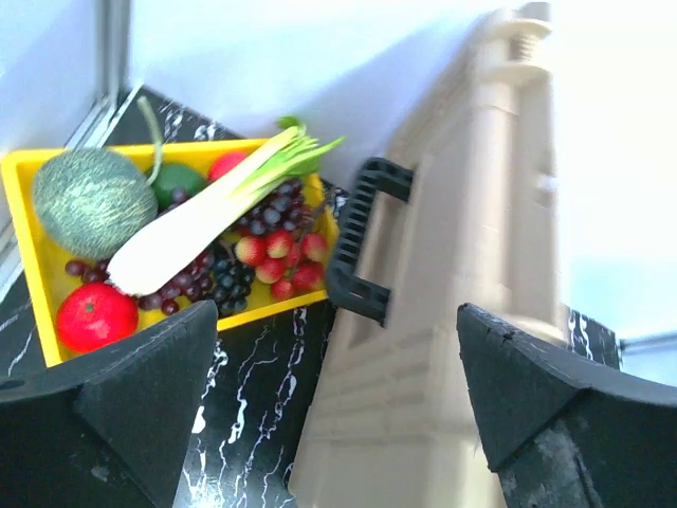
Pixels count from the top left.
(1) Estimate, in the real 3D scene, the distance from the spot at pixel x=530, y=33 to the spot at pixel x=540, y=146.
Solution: Close to 12.8 cm.
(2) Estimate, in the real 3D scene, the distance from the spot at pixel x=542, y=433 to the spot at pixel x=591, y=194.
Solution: Close to 62.5 cm.
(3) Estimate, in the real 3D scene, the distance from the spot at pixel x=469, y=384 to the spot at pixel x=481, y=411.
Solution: Close to 1.3 cm.
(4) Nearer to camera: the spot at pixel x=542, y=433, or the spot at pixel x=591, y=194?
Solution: Looks like the spot at pixel x=542, y=433.
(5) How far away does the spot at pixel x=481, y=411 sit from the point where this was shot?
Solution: Its depth is about 12.2 cm.
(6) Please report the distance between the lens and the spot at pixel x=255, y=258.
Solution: Looks like 52.6 cm.
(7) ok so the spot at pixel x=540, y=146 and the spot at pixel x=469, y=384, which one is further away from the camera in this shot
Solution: The spot at pixel x=540, y=146 is further away.
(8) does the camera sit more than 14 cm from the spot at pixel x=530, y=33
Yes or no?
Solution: yes
